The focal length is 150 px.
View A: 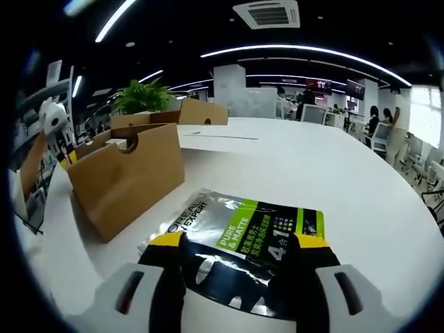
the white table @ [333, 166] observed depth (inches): 10.0
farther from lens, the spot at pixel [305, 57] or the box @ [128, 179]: spot at pixel [305, 57]
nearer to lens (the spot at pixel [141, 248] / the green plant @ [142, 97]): spot at pixel [141, 248]
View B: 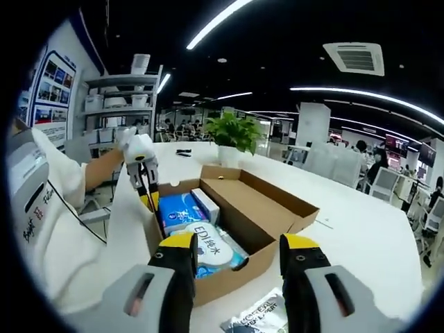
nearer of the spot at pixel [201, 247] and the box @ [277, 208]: spot at pixel [201, 247]
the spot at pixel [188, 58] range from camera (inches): 100.7
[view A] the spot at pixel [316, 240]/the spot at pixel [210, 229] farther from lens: spot at pixel [210, 229]
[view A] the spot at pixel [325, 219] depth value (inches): 5.3
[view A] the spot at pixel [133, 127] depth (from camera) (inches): 9.2
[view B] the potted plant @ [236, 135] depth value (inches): 32.5
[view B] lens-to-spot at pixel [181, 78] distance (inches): 145.0
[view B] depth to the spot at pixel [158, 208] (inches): 12.3
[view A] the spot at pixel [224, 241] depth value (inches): 4.3
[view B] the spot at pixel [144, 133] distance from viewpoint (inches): 82.4
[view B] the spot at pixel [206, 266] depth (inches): 7.0
